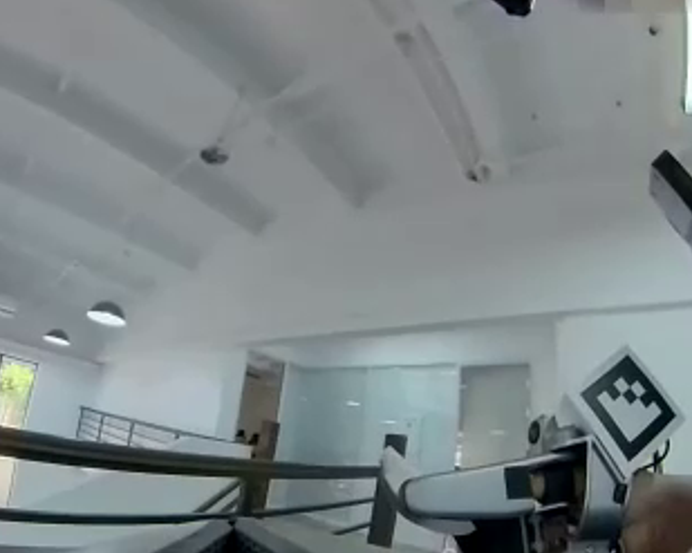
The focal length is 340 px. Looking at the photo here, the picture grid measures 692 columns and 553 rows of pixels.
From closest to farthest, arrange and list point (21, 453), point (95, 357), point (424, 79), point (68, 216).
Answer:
point (21, 453) < point (424, 79) < point (68, 216) < point (95, 357)

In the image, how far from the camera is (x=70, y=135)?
2.848 m

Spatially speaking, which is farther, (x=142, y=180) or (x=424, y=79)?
(x=142, y=180)

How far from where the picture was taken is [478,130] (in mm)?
2798

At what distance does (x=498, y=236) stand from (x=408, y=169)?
1079 mm

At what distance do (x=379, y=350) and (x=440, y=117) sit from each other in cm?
306.4

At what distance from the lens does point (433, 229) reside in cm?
337.4

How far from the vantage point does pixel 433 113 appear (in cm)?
260.6

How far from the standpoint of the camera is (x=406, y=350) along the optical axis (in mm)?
4656

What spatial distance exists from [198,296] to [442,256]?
11.146ft

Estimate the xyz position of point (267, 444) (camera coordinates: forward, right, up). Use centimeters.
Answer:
(323.5, -76.5, -177.9)

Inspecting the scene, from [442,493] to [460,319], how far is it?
2.862 metres

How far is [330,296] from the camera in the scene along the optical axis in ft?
11.770

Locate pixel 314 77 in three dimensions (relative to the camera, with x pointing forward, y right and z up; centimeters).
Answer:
(245.1, -16.0, 147.7)

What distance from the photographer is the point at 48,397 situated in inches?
172.35

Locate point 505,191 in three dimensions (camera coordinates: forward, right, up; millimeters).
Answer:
(3193, 1450, 787)

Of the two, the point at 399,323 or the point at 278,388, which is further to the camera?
the point at 278,388

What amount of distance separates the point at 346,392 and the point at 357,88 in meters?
4.151

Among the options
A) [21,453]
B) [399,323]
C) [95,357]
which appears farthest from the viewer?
[95,357]

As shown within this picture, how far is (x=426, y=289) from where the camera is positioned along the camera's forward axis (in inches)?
123.77

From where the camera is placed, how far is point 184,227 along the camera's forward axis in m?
4.481

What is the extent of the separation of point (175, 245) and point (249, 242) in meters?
1.281
